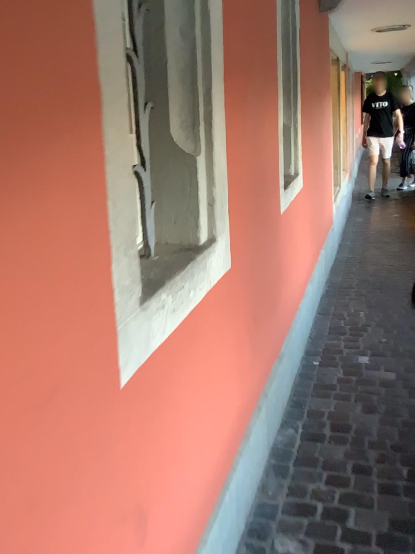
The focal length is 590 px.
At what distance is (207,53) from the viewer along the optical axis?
160 cm

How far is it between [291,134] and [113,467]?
2.63 metres

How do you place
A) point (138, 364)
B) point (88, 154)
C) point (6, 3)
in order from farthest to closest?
1. point (138, 364)
2. point (88, 154)
3. point (6, 3)

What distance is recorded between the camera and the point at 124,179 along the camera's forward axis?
105cm

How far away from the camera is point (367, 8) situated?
13.8 ft

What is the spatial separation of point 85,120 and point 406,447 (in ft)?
6.63

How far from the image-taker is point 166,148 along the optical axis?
1.65 meters

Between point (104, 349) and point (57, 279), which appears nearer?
point (57, 279)

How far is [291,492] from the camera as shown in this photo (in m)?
2.18

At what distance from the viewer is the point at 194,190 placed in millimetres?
1659

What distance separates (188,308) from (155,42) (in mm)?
719

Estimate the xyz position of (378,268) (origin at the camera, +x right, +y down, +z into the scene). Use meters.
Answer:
(1.41, -0.07, 4.97)

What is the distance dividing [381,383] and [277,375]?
1.86ft

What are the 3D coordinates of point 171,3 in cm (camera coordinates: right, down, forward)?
(-9, -72, 154)

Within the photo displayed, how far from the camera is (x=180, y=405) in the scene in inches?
58.2

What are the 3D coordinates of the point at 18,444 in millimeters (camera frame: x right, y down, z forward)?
(-247, 219, 777)

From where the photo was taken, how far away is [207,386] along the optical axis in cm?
170

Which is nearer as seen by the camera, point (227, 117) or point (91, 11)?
point (91, 11)

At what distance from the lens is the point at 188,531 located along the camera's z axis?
5.01 feet

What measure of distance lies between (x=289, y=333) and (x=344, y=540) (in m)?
1.28

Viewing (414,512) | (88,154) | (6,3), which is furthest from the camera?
(414,512)

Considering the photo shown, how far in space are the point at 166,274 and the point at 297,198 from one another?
214 centimetres

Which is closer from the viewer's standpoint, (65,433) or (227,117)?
(65,433)
